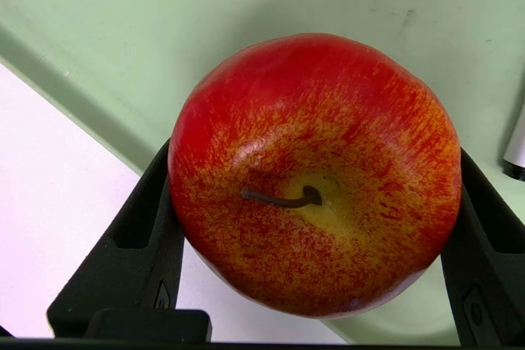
**Question:** Does a 48 mm opening suffice to grasp the apple across its width?
**Answer:** no

